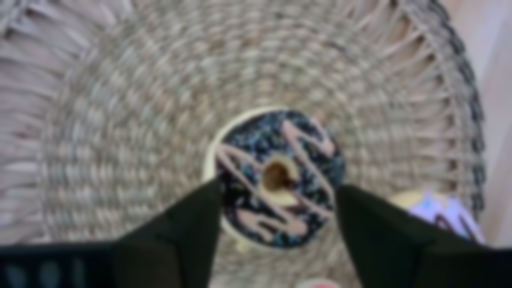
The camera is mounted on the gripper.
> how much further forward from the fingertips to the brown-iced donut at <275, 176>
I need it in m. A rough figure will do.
0.04
